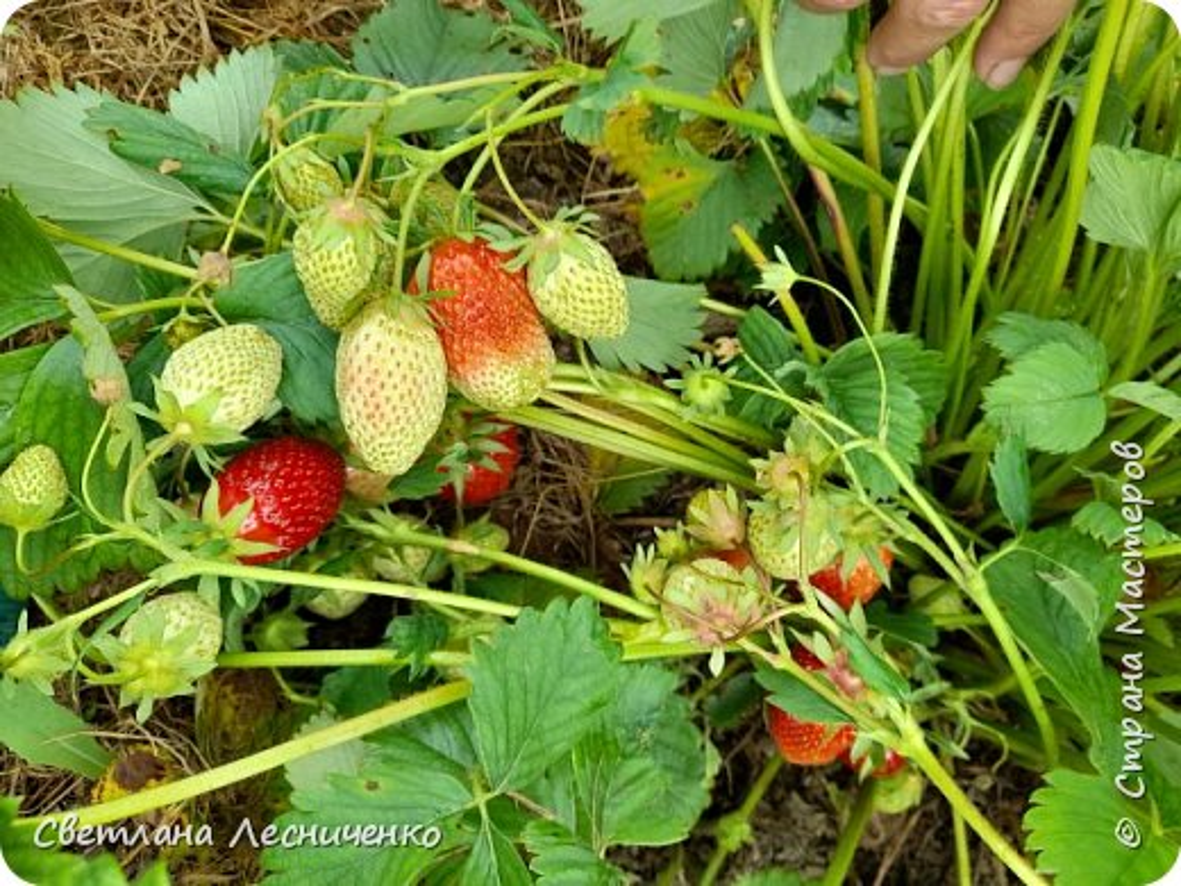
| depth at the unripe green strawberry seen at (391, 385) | 455 mm |
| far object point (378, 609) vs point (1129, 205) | point (378, 609) |
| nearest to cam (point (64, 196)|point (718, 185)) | point (64, 196) |
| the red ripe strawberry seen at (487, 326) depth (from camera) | 478 mm |
